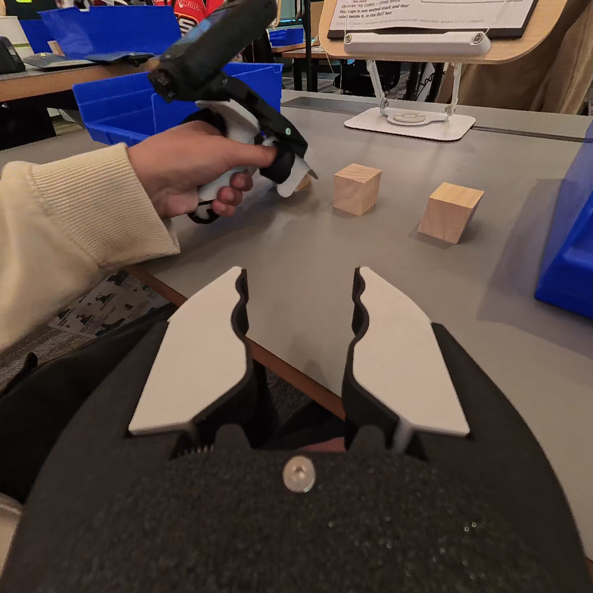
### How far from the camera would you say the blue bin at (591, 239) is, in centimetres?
24.5 centimetres

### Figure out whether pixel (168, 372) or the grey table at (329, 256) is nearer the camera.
pixel (168, 372)

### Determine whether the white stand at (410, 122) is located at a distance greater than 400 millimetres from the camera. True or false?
true

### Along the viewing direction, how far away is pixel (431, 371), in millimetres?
74 millimetres

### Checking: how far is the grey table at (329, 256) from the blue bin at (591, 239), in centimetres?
24.8 centimetres

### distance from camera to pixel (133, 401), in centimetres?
6.7 centimetres

